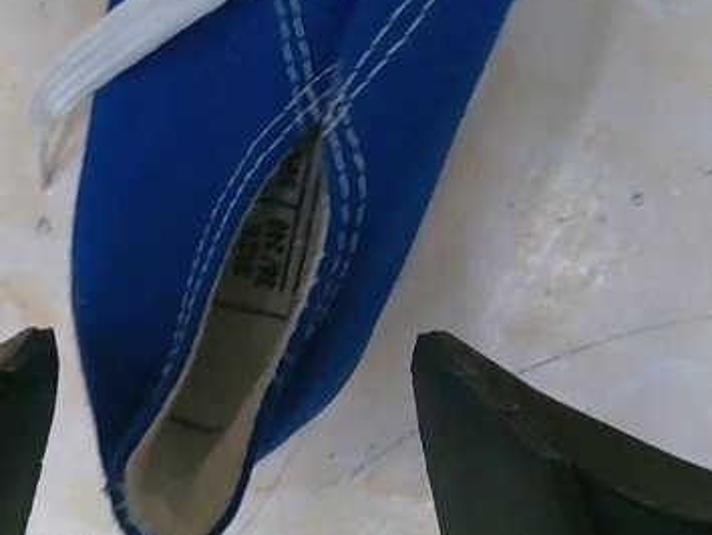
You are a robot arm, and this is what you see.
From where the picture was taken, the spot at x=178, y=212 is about 0.142 m away.
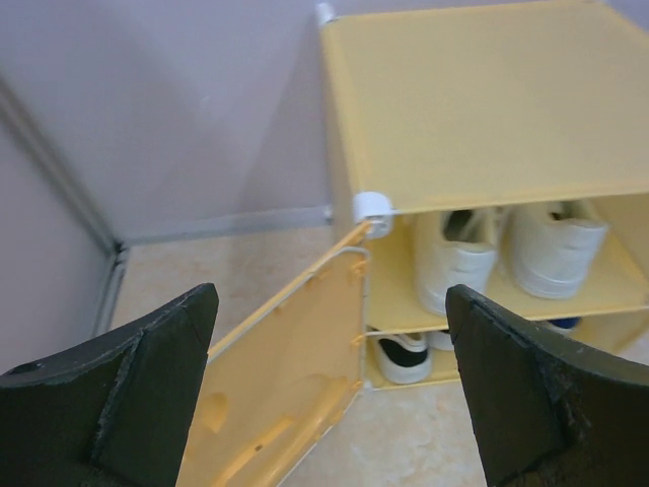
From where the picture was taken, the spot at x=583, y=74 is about 0.397 m away.
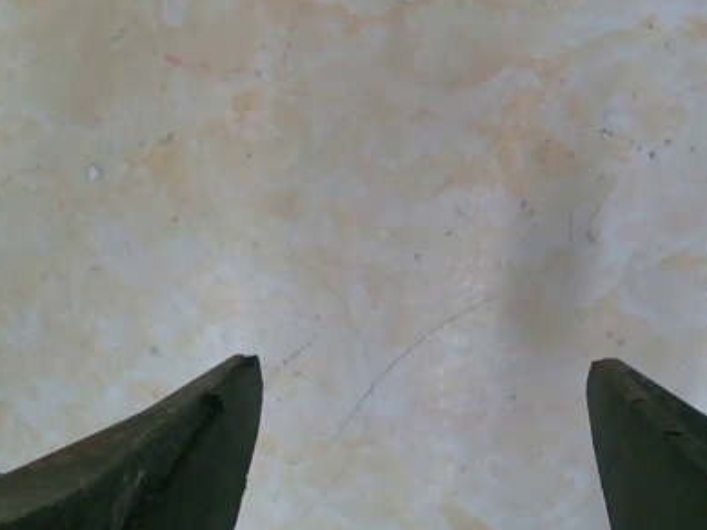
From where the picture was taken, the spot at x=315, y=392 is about 0.329 m away.
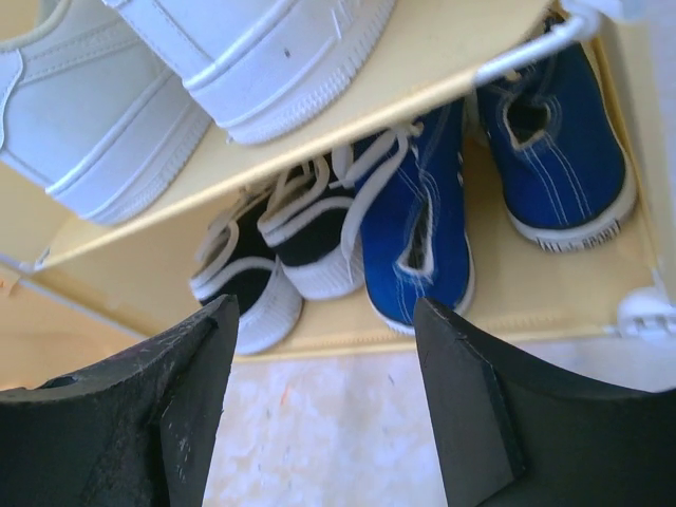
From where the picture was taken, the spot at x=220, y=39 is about 0.146 m away.
